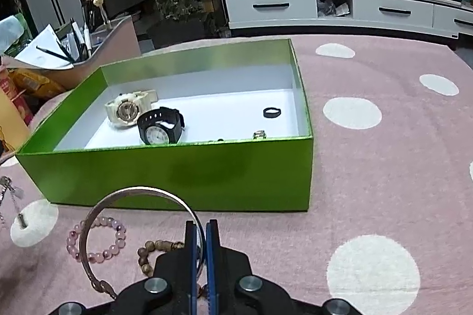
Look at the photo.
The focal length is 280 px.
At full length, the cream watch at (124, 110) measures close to 6.1 centimeters.
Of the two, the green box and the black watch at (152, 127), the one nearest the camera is the black watch.
